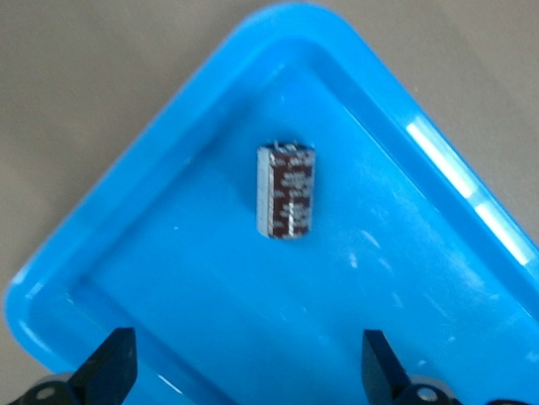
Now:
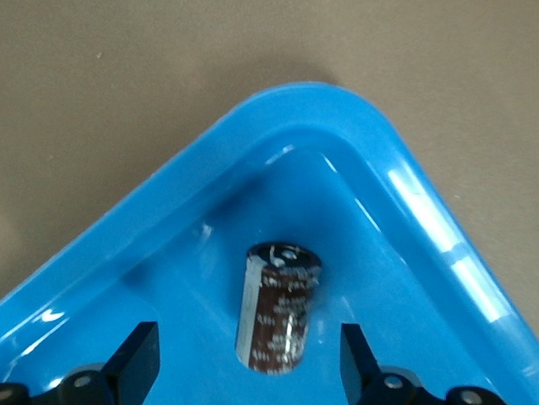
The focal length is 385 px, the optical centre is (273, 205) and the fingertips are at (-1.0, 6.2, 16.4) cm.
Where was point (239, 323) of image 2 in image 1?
[257, 203]
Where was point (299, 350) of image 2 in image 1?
[305, 218]
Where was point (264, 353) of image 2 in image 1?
[278, 221]
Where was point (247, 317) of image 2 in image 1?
[262, 196]
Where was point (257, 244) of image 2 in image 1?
[263, 144]
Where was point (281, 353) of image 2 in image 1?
[291, 219]
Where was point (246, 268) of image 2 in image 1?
[257, 158]
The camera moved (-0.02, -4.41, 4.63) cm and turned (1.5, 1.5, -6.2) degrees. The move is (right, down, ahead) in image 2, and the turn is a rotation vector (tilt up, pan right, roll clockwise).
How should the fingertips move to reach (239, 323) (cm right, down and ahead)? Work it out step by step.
Same point in image 1: (257, 203)
Lens distortion: small
Corrected for the turn = (257, 203) rotated by (-1.5, -1.5, 6.2) degrees = (247, 211)
Shift in y = 211 − 323 = -112 px
Pixels from centre = 211 − 205 = 6 px
Depth = (focal length × move down − pixels from centre × move ahead) / shift = (385 × (-4.41) − 6 × 4.63) / (-112) = (-1697.85 − 27.78) / (-112) = -1725.63 / (-112) = 15.4 cm
Right of the camera = (x − centre x) × depth / focal length = (239 − 273) × 15.4 / 385 = -1.4 cm
Down from the camera = (y − centre y) × depth / focal length = (323 − 205) × 15.4 / 385 = 4.7 cm
From the fingertips = (right, down, depth) − fingertips = (-1.4, 4.7, 15.4) − (-1.0, 6.2, 16.4) = (-0.4, -1.5, -1.0) cm
Between the fingers? maybe
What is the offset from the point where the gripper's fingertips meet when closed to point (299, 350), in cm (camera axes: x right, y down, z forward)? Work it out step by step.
Same point in image 1: (305, 218)
Lens distortion: small
Corrected for the turn = (305, 218) rotated by (-1.5, -1.5, 6.2) degrees = (293, 231)
Shift in y = 231 − 350 = -119 px
Pixels from centre = 231 − 205 = 26 px
Depth = (focal length × move down − pixels from centre × move ahead) / shift = (385 × (-4.41) − 26 × 4.63) / (-119) = (-1697.85 − 120.38) / (-119) = -1818.23 / (-119) = 15.3 cm
Right of the camera = (x − centre x) × depth / focal length = (299 − 273) × 15.3 / 385 = 1.0 cm
Down from the camera = (y − centre y) × depth / focal length = (350 − 205) × 15.3 / 385 = 5.8 cm
From the fingertips = (right, down, depth) − fingertips = (1.0, 5.8, 15.3) − (-1.0, 6.2, 16.4) = (2.0, -0.4, -1.1) cm
Between the fingers? maybe
